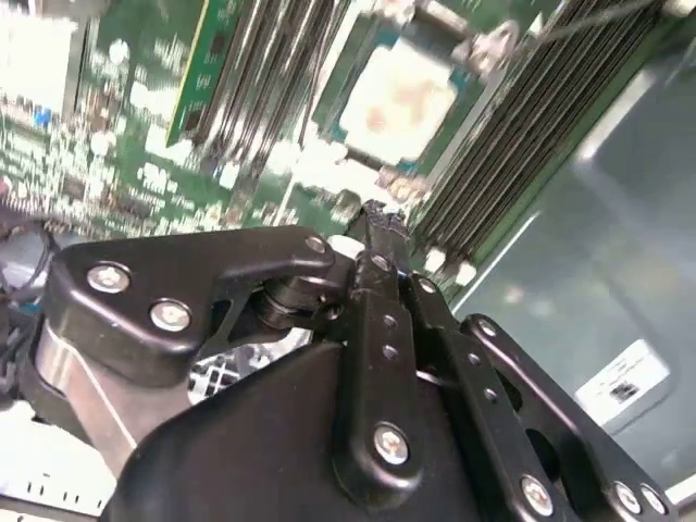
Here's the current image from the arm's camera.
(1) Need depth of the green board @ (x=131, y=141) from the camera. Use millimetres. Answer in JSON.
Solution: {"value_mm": 213}
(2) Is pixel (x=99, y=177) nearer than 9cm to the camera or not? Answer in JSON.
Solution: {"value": false}
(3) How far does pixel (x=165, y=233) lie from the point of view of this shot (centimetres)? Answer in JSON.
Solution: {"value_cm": 24.3}
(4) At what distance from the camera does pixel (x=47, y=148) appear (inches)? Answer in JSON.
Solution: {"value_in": 8.4}
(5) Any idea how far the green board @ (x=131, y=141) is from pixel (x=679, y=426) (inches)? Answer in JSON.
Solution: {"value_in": 15.6}
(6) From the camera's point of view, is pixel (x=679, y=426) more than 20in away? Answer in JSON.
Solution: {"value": false}
